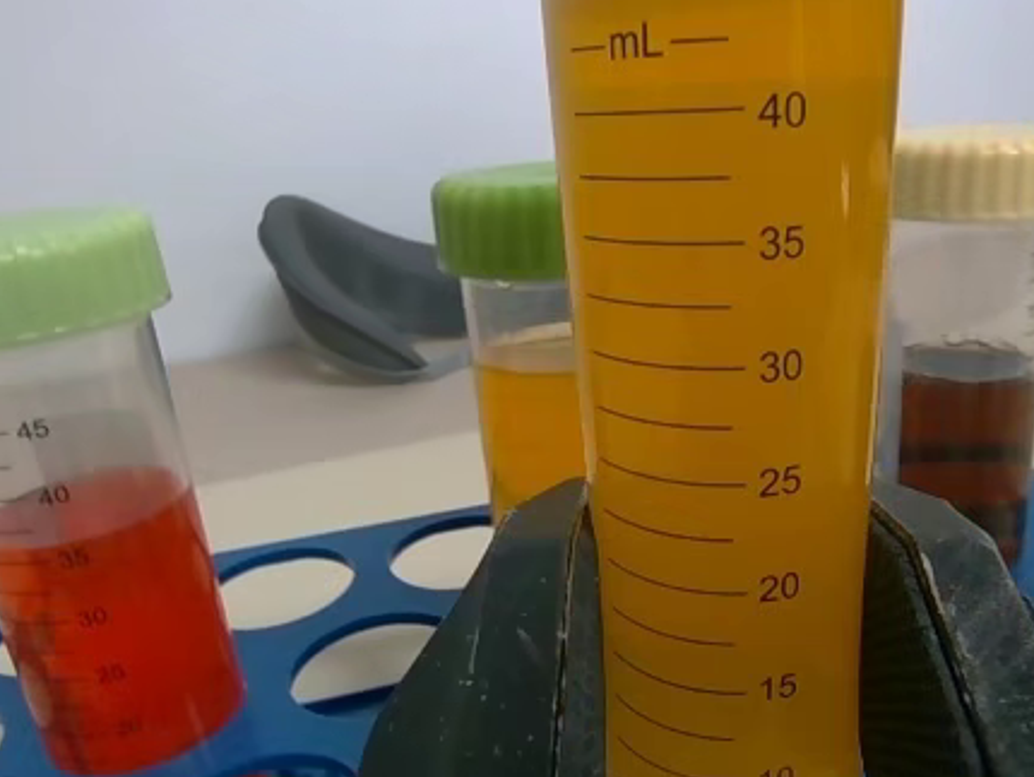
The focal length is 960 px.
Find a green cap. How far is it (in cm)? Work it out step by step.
Pixel: (496, 212)
Edge pixels: (493, 169), (503, 279)
Size in pixels = sqrt((503 - 493)**2 + (279 - 169)**2) = 110 px
Physical size ~ 1.7 cm
Depth = focal length * physical size / size in pixels = 960 * 1.7 / 110 = 14.8 cm
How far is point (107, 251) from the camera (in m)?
0.13
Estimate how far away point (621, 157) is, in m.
0.07
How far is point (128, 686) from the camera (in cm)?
14.3
